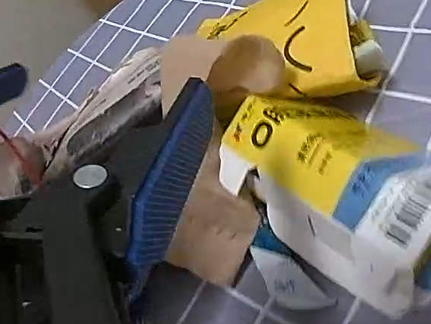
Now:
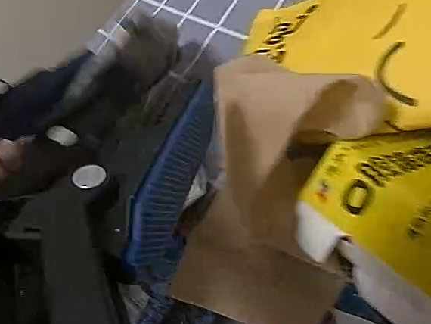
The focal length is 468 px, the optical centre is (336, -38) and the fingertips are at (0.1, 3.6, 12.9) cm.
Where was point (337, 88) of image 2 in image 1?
[244, 46]
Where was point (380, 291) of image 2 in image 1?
[284, 220]
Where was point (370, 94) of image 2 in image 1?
[271, 54]
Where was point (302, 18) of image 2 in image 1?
[234, 20]
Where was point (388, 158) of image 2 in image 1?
[289, 109]
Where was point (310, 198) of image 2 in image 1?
[228, 140]
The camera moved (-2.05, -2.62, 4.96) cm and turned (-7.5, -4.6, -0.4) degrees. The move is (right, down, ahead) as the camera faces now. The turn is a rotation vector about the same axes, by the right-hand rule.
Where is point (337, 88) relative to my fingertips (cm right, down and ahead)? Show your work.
In image 1: (244, 46)
Lens distortion: small
Without the rotation = (244, 46) rotated by (7.5, 4.6, 0.4) degrees = (283, -17)
Shift in y = -17 − 88 = -105 px
Pixels from centre = -17 − (-38) = 21 px
Depth = (focal length × move down − pixels from centre × move ahead) / shift = (468 × (-2.62) − 21 × 4.96) / (-105) = (-1226.16 − 104.16) / (-105) = -1330.32 / (-105) = 12.7 cm
Right of the camera = (x − centre x) × depth / focal length = (337 − 336) × 12.7 / 468 = 0.0 cm
Down from the camera = (y − centre y) × depth / focal length = (88 − (-38)) × 12.7 / 468 = 3.4 cm
Offset = (right, down, depth) − fingertips = (0.0, 3.4, 12.7) − (0.1, 3.6, 12.9) = (-0.1, -0.2, -0.2) cm
Is that point where the fingertips would close? yes
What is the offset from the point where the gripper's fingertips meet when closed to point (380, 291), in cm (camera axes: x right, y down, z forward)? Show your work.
In image 1: (284, 220)
Lens distortion: too large to triangulate
Depth by eye ≈ 11.7 cm
Right of the camera ≈ 1.3 cm
Down from the camera ≈ 10.1 cm
Offset = (right, down, depth) − fingertips = (1.3, 10.1, 11.7) − (0.1, 3.6, 12.9) = (1.2, 6.5, -1.2) cm
Is that point where the fingertips would close? no
